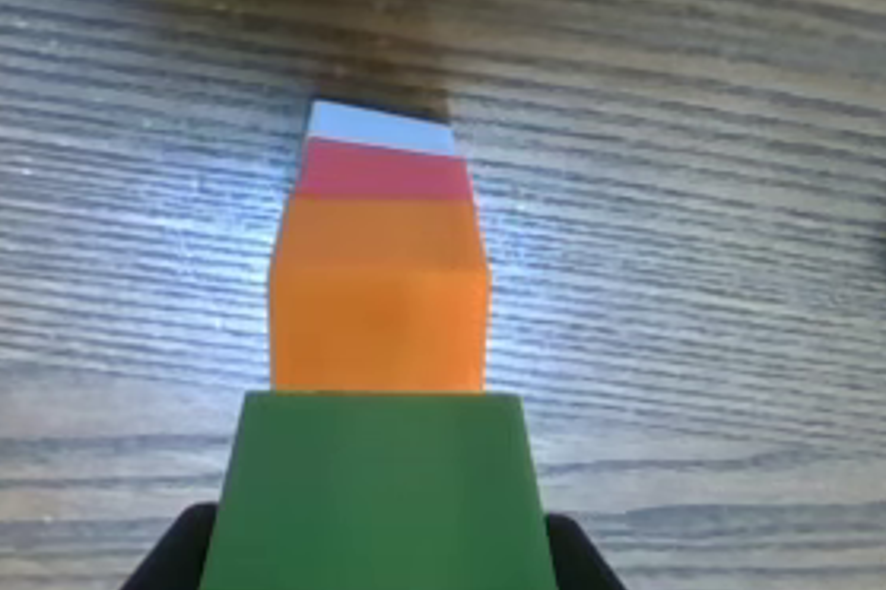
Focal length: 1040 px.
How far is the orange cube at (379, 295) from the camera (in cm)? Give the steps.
Real size ≈ 2.5 cm
Edge pixels: (271, 295), (487, 295)
Size in pixels = 487 - 271 = 216 px
Depth = focal length * real size / size in pixels = 1040 * 2.5 / 216 = 12.0 cm
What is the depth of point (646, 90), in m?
0.190
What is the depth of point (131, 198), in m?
0.199
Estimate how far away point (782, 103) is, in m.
0.190
